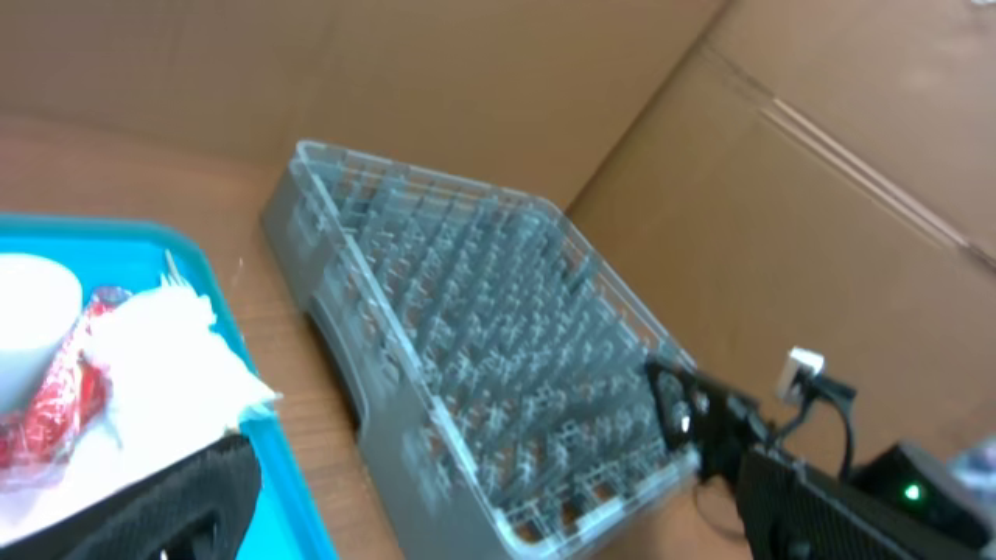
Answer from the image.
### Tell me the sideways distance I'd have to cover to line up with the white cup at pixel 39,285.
Close to 27.2 cm left.

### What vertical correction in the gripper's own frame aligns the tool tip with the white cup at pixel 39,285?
It's 6.0 cm down in the gripper's frame.

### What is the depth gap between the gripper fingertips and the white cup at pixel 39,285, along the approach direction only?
About 19.3 cm, forward only.

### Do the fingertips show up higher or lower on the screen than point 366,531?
In the photo, the fingertips appear higher than point 366,531.

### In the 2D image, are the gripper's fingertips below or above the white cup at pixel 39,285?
In the 2D image, the gripper's fingertips are below the white cup at pixel 39,285.

